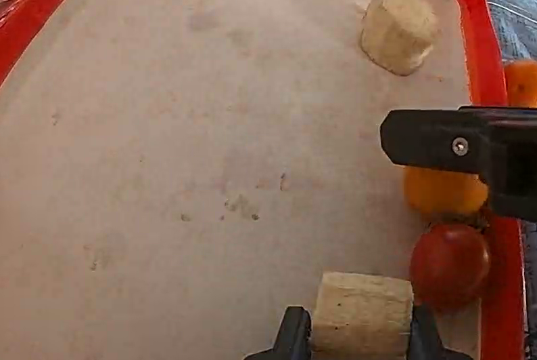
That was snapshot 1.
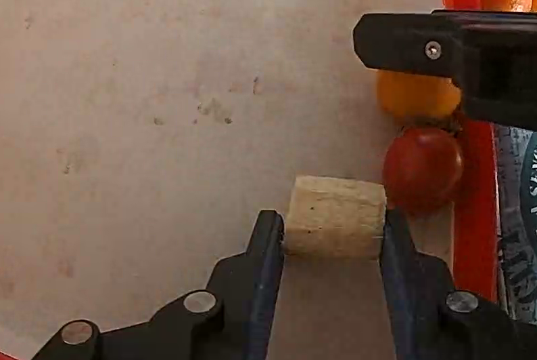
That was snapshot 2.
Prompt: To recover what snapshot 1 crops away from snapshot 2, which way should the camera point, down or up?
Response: down

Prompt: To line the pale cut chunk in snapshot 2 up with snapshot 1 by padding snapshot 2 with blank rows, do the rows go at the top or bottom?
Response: top

